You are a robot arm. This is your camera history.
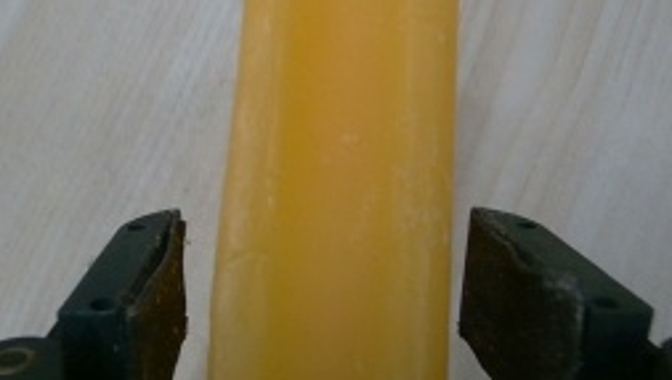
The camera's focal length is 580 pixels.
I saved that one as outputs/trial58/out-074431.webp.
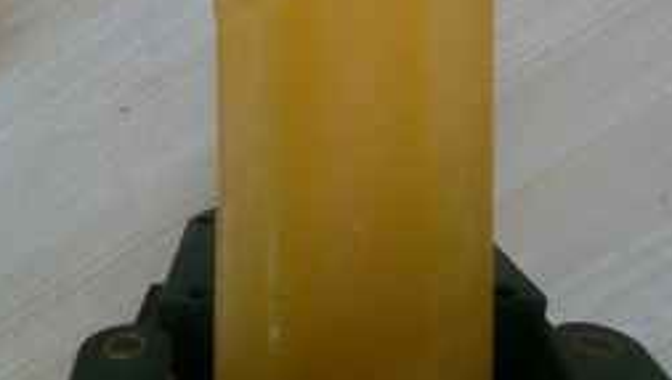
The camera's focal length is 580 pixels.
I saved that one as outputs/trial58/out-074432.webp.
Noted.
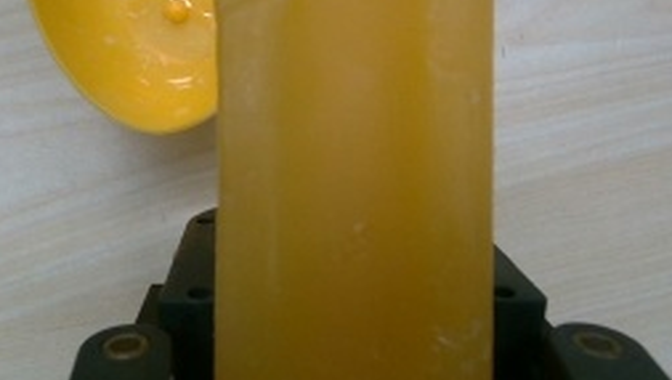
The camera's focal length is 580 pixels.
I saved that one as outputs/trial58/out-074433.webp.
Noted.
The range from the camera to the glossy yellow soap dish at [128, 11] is 17.8 cm.
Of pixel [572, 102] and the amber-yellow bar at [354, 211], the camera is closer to the amber-yellow bar at [354, 211].
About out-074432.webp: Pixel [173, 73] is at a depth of 15.8 cm.
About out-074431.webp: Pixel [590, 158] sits 14.8 cm from the camera.
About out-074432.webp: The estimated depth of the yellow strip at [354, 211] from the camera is 6.5 cm.
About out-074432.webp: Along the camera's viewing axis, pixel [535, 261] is 16.8 cm out.
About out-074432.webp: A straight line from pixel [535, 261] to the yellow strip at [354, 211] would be 11.7 cm long.
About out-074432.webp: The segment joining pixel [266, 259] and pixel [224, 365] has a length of 1.5 cm.
